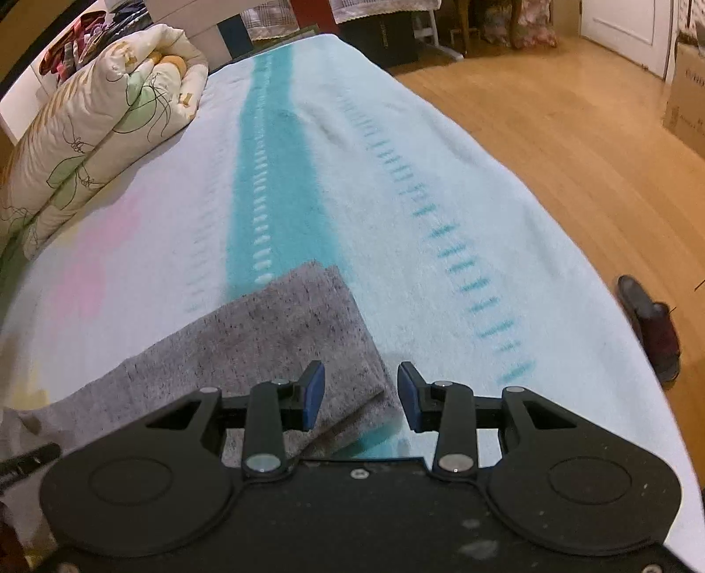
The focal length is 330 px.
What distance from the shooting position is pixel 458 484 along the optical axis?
0.165 ft

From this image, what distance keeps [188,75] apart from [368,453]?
999mm

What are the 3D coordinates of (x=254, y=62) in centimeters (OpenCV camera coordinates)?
(-29.5, -63.3, 71.1)

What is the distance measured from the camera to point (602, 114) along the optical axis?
0.842 metres

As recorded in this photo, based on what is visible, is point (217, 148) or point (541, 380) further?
point (217, 148)

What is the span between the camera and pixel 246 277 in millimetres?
283

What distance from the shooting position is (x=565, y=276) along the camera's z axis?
21.2cm

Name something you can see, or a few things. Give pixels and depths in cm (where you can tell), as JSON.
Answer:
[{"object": "slipper", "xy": [648, 326]}, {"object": "floor", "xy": [550, 146], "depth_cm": 78.5}, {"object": "quilt", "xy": [102, 115]}]

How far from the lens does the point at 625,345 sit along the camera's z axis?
0.172 metres

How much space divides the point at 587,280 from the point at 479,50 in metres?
1.699

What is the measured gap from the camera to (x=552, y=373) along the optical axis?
17.9cm

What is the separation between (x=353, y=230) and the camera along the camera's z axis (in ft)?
0.926

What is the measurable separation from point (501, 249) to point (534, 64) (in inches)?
62.02

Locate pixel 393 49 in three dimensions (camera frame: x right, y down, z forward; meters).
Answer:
(0.150, -1.108, 1.202)

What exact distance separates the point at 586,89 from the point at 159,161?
155.7cm

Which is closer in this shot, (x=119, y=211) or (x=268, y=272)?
(x=268, y=272)

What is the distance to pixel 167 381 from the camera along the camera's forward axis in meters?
0.214

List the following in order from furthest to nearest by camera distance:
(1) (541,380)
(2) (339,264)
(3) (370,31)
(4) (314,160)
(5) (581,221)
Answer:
(3) (370,31)
(5) (581,221)
(4) (314,160)
(2) (339,264)
(1) (541,380)
